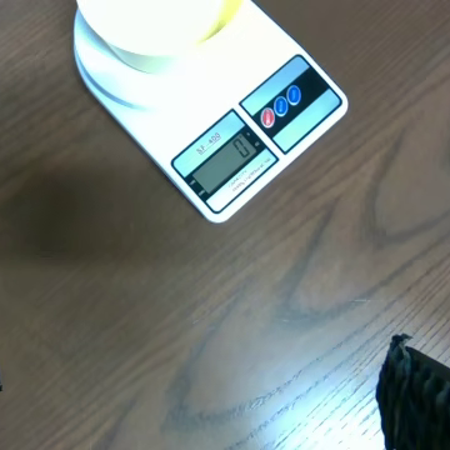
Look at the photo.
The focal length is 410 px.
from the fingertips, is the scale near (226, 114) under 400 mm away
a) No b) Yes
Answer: b
